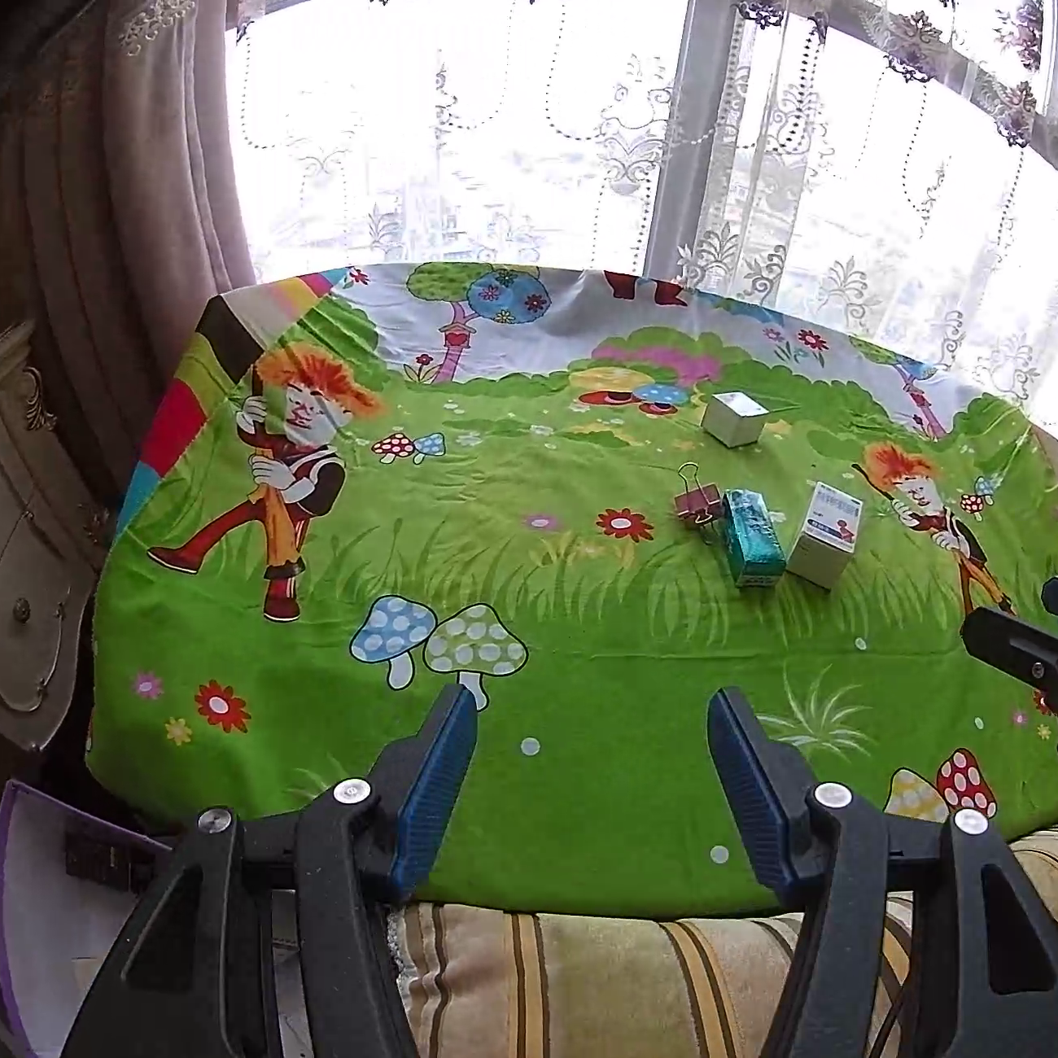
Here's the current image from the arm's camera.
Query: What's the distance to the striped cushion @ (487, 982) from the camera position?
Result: Close to 0.144 m.
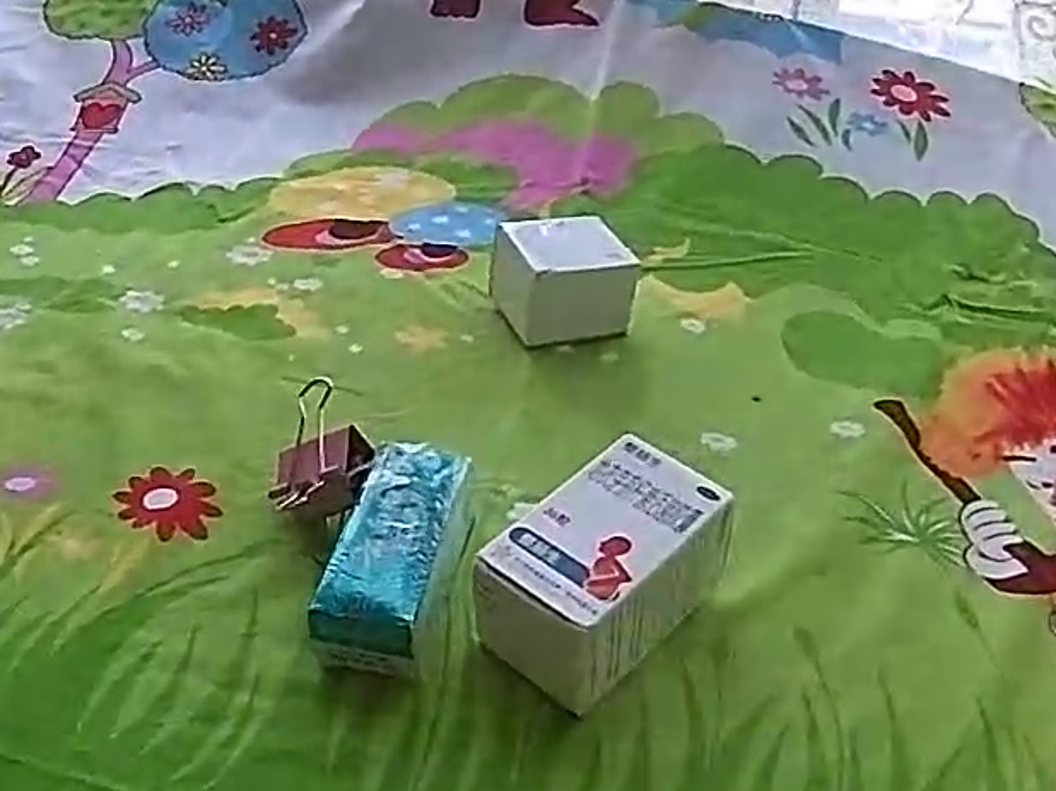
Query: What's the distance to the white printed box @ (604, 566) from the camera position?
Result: Close to 0.273 m.
